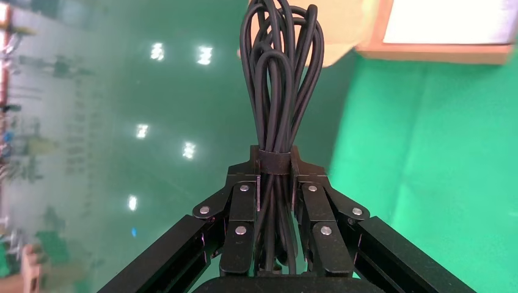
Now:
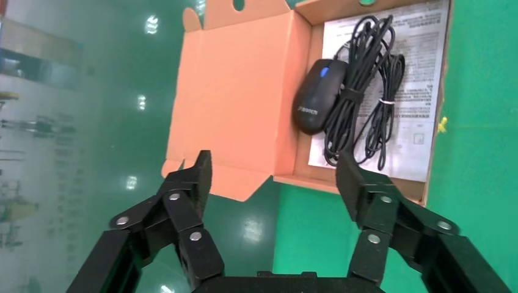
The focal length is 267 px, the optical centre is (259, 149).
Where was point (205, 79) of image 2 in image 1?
out of view
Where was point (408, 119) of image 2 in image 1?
out of view
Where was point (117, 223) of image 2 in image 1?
on the gripper
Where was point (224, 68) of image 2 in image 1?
out of view
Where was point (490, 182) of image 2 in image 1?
out of view
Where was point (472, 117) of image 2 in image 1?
out of view
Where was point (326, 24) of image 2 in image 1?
out of view
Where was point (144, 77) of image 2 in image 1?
out of view
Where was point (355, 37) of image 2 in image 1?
out of view
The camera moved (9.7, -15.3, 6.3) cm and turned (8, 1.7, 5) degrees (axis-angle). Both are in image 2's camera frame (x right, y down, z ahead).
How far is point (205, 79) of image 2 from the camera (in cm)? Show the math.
Same point in image 1: out of view, so can't triangulate
Depth by eye ≈ 45.9 cm
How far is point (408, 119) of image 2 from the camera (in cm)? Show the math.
Same point in image 1: out of view, so can't triangulate
Depth by eye ≈ 29.9 cm
